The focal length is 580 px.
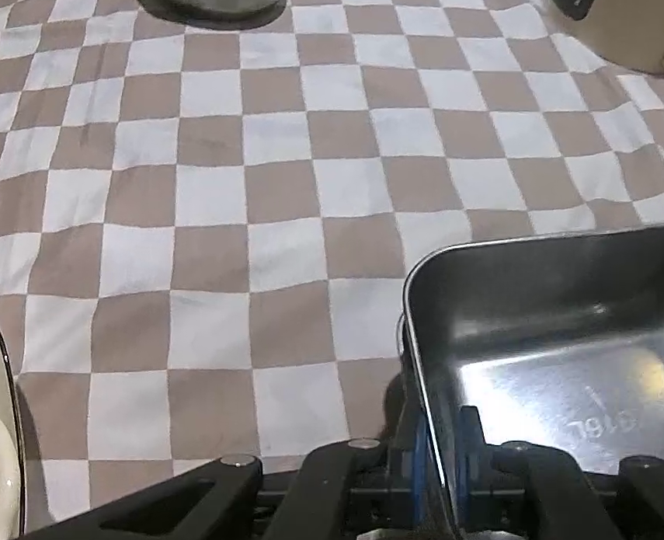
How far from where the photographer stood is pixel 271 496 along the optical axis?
93 millimetres

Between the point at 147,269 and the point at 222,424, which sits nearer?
the point at 222,424

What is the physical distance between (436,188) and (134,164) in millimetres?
169

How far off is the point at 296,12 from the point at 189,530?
0.39m

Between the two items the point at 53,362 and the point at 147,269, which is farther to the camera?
the point at 147,269

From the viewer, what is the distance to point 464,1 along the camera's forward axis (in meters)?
0.42

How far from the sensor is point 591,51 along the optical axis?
399 mm

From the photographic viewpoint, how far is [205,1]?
1.195 ft

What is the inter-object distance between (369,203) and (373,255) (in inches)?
1.27

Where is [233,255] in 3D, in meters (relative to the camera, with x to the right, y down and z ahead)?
(-0.049, -0.007, 0.284)

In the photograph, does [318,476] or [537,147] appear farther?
[537,147]

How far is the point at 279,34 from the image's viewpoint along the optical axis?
37.8 centimetres

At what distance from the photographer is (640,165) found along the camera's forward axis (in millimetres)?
336

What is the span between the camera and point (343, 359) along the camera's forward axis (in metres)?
0.26

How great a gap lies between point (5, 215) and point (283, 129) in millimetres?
168

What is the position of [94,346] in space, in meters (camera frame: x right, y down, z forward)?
(-0.112, 0.034, 0.254)

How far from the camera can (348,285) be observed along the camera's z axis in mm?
279
